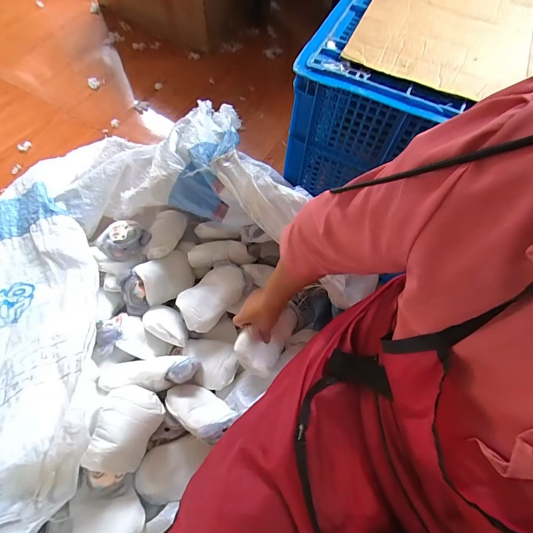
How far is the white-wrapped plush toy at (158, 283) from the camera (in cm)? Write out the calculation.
Edge pixels: (123, 300), (190, 265)
Real size ≈ 18.6 cm
Size in pixels = √((190 - 123)² + (300 - 265)²) = 76 px
Focal length ≈ 310 px
Depth = focal length × real size / size in pixels = 310 × 18.6 / 76 = 75.9 cm
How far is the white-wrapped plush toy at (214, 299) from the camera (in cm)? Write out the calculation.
Edge pixels: (183, 319), (243, 275)
Real size ≈ 18.0 cm
Size in pixels = √((243 - 183)² + (319 - 275)²) = 74 px
Depth = focal length × real size / size in pixels = 310 × 18.0 / 74 = 75.4 cm
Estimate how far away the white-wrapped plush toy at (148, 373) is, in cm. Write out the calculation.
Edge pixels: (97, 384), (199, 366)
Real size ≈ 21.8 cm
Size in pixels = √((199 - 97)² + (384 - 366)²) = 104 px
Depth = focal length × real size / size in pixels = 310 × 21.8 / 104 = 65.0 cm
